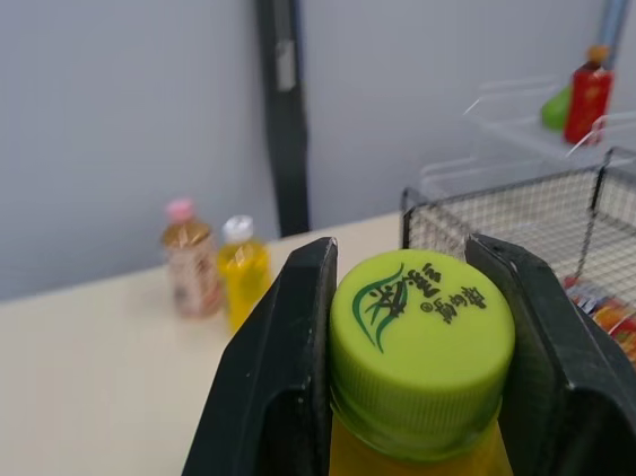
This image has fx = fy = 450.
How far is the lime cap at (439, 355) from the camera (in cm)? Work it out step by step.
Actual size: about 2.8 cm
Opposite edges: (331, 355), (511, 355)
Apparent size = 511 - 331 = 180 px
Depth = focal length * actual size / apparent size = 450 * 2.8 / 180 = 7.0 cm
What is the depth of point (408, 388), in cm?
6.4
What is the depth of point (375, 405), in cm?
6.8
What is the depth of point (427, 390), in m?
0.064
